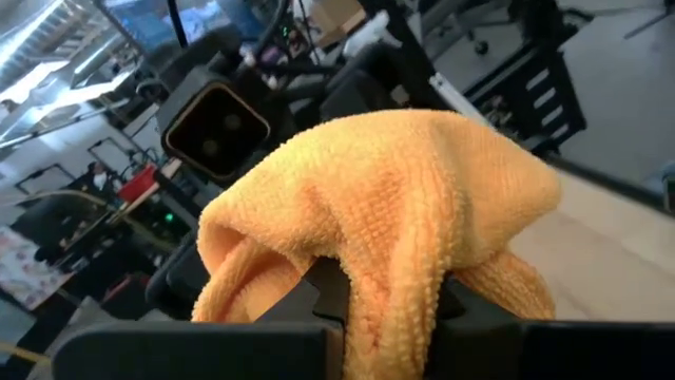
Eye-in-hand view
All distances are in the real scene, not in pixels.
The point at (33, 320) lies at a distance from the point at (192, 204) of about 3.15 m.
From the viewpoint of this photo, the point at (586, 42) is 2.25 m away.
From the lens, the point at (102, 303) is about 3.69 m away.
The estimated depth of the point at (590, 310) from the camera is 0.29 m.
